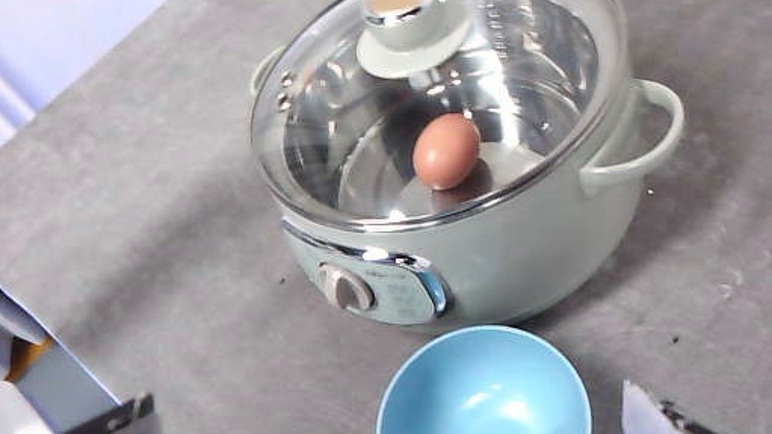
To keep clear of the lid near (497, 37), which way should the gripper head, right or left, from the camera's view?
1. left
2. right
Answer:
1.
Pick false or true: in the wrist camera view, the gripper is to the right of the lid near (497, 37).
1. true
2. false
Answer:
2.
